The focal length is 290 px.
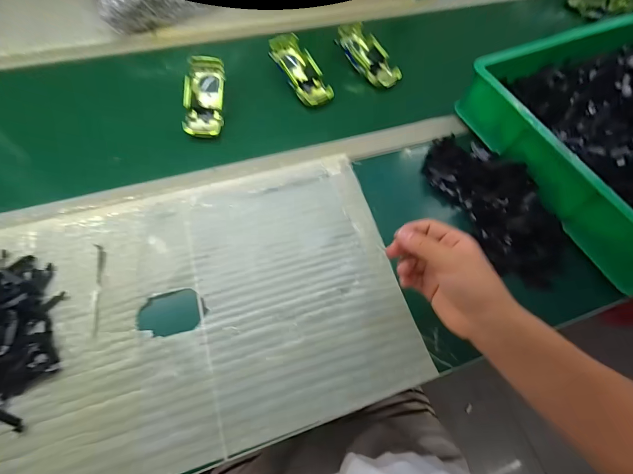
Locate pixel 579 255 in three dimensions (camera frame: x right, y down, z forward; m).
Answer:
(0.337, 0.024, 0.375)

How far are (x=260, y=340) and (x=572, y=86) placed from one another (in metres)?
0.601

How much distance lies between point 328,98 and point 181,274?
358 millimetres

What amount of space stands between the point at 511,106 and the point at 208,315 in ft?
1.530

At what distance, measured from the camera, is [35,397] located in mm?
281

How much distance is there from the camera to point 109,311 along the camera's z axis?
0.323 m

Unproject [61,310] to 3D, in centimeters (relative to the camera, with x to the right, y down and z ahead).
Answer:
(-27.5, 7.9, 31.6)

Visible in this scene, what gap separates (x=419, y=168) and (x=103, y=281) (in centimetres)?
43.3

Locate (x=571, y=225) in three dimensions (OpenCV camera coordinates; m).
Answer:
(0.327, -0.015, 0.376)

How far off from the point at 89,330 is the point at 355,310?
0.942 feet

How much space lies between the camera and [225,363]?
0.305 meters

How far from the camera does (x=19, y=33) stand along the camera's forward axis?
521mm

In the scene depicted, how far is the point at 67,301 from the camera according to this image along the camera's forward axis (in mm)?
321

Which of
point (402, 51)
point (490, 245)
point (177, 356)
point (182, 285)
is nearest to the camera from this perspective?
point (177, 356)

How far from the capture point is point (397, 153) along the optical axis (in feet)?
1.478

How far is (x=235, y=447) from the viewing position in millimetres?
274

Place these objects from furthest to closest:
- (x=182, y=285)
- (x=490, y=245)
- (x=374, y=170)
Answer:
(x=374, y=170), (x=490, y=245), (x=182, y=285)

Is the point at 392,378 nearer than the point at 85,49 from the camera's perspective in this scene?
Yes

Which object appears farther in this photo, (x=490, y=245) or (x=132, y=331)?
(x=490, y=245)

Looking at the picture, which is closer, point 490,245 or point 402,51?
point 490,245

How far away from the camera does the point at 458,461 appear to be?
0.406 meters

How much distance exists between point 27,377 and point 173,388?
0.139 metres

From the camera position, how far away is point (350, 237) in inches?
14.90
